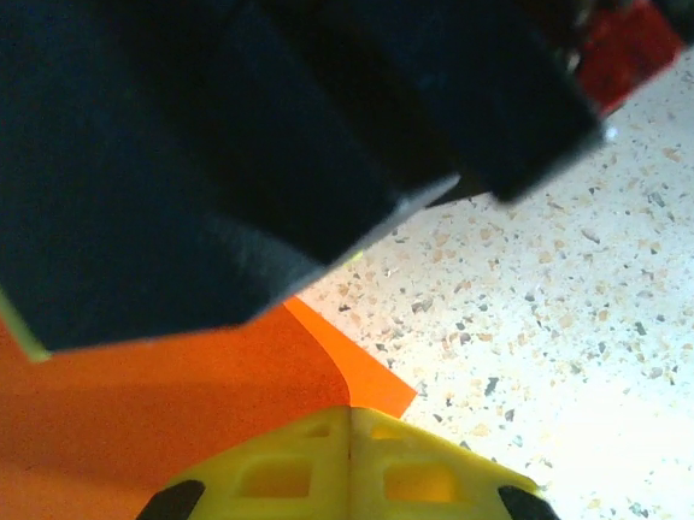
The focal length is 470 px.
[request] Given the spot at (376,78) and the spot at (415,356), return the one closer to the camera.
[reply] The spot at (376,78), by the look of it.
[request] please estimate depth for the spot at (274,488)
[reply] 7.2 cm.
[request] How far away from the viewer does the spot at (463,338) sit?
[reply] Depth: 13.0 cm.
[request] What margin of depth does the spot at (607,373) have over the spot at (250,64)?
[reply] That's about 9.5 cm.
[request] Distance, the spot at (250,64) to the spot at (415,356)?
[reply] roughly 10.3 cm
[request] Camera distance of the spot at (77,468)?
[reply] I'd estimate 11.0 cm.
